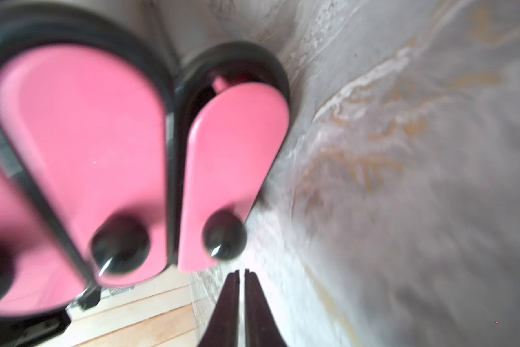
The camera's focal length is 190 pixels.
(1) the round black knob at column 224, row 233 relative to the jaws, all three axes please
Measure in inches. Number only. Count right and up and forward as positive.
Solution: (-0.5, 0.2, 1.0)
